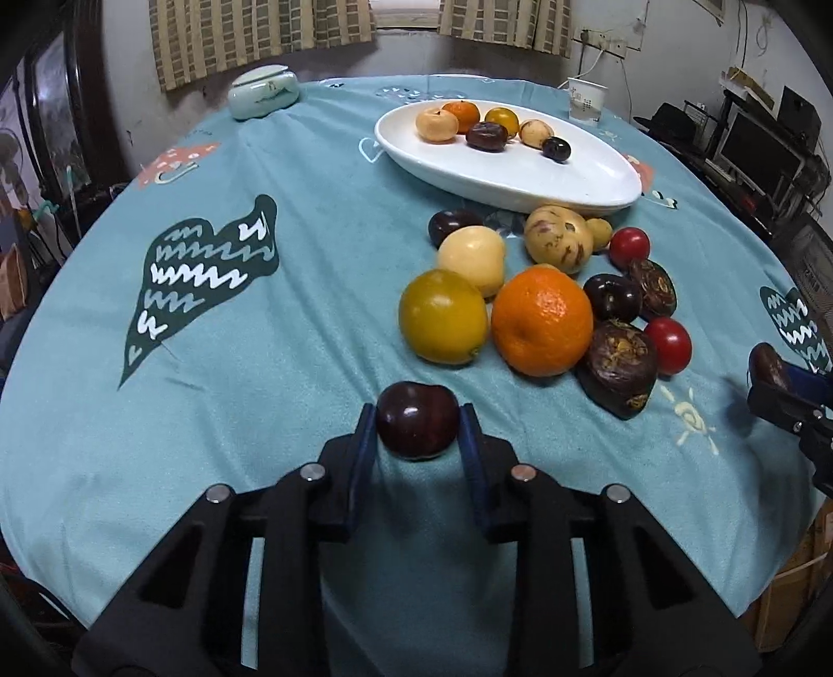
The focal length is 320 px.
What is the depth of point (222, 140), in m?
0.348
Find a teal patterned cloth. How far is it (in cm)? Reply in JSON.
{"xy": [234, 364], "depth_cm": 13.9}
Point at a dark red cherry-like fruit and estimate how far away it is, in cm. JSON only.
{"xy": [416, 427], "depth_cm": 10.8}
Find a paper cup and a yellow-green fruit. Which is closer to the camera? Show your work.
Paper cup: at (586, 100), depth ≈ 36.3 cm
Yellow-green fruit: at (443, 316), depth ≈ 12.4 cm
Depths: 12.4 < 36.3
Closer to the camera: yellow-green fruit
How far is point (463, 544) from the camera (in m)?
0.095
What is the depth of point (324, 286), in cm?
16.8
